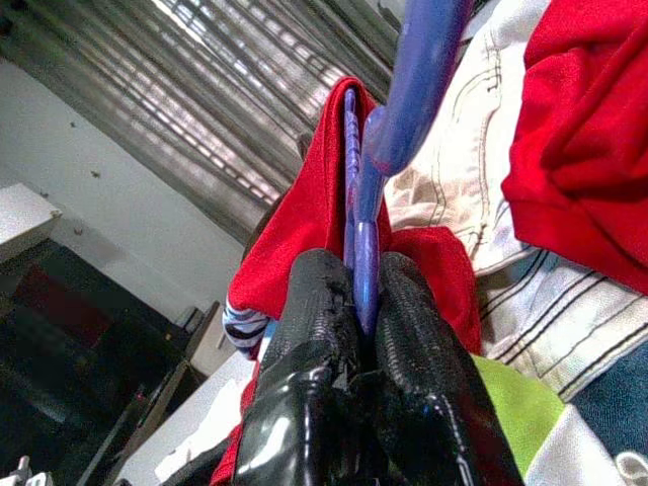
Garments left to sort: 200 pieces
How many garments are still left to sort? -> There are 200 pieces left to sort.
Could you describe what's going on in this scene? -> A black gripper is reaching toward a purple-blue rod with red fabric draped near it. Other clothes and cloths in white, denim blue, red and lime green lie around it. Behind them are a light wall and grey, pleated curtains.
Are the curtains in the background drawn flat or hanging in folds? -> Hanging in folds
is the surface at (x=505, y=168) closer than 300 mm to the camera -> Yes
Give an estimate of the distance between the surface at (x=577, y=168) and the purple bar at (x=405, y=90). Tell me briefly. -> Somewhere around 134 mm.
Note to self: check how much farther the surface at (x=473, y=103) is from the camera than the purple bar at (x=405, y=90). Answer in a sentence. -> Depth difference is 247 mm.
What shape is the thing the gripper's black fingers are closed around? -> A long, thin rod
